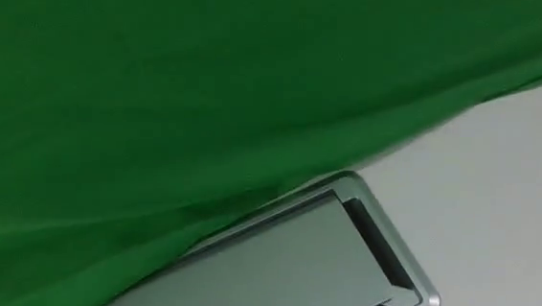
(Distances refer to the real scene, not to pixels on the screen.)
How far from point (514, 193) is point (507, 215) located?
0.02 m

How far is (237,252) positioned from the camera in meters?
0.55

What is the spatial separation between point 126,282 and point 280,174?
0.12 meters

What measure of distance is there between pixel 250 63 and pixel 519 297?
21.7 cm

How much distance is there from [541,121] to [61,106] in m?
0.33

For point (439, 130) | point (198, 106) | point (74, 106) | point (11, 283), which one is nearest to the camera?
point (74, 106)

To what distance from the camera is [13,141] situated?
17.11 inches

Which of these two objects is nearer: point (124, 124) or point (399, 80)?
point (124, 124)

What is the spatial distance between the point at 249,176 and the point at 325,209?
59 mm

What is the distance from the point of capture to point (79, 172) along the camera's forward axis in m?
0.47

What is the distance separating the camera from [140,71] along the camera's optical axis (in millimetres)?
438

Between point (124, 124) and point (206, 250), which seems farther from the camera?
point (206, 250)

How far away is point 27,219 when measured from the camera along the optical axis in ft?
1.56

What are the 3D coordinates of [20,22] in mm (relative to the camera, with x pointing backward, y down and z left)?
(-386, -56, 109)

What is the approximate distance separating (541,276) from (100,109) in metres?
0.28

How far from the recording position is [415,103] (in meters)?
0.57

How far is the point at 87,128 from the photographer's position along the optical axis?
450mm

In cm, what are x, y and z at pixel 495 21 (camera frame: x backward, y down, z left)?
(-54.1, -8.1, -13.9)

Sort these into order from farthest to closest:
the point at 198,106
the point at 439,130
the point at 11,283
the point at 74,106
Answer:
the point at 439,130, the point at 11,283, the point at 198,106, the point at 74,106

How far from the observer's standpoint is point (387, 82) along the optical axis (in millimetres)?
537

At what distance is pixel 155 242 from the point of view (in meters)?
0.53

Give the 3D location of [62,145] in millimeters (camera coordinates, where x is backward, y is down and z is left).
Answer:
(-451, -4, 107)

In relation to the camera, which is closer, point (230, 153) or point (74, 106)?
point (74, 106)
